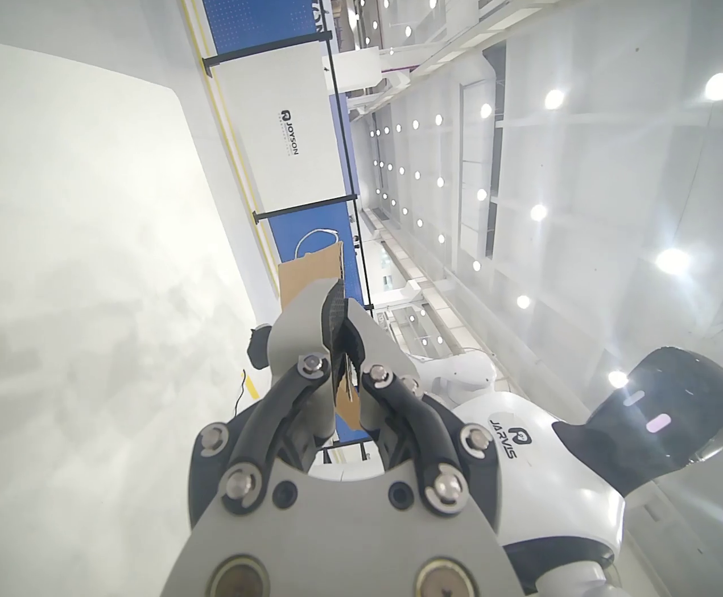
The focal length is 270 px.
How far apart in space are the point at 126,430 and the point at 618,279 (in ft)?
15.800

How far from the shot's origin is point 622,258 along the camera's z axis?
341.8cm

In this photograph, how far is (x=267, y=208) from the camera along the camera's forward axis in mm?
3022

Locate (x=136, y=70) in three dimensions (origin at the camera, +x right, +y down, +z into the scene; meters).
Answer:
(-1.213, -1.240, 1.309)

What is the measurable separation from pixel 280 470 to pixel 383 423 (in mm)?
37

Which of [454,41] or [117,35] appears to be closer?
[117,35]

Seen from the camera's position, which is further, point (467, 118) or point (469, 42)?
point (467, 118)

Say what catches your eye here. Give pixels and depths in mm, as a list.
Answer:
- blue wall [250, 32]: 2244 mm
- white panel [282, 134]: 2677 mm

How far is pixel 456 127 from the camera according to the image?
5.474 m

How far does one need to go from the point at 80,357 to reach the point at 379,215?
27.742 feet

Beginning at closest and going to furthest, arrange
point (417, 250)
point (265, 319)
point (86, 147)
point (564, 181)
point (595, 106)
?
point (86, 147) → point (265, 319) → point (595, 106) → point (564, 181) → point (417, 250)

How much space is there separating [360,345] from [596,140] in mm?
4896

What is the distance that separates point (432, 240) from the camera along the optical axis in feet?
23.685

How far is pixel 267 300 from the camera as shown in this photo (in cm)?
298.4

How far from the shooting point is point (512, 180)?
4.771 m

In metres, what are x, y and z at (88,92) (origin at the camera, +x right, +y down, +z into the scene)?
(-0.339, -0.258, 0.291)

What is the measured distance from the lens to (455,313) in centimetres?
659.5

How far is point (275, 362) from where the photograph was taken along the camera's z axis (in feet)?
0.336
